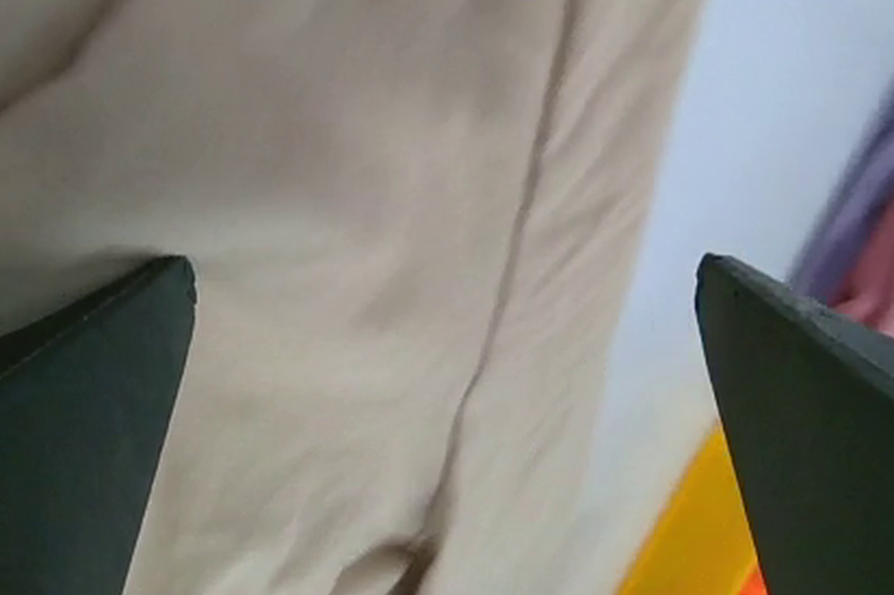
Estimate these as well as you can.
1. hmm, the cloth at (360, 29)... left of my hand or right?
left
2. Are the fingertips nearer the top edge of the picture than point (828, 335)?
yes
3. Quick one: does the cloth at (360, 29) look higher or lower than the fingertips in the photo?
higher
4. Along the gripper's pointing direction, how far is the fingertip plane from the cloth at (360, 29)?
4.1 centimetres
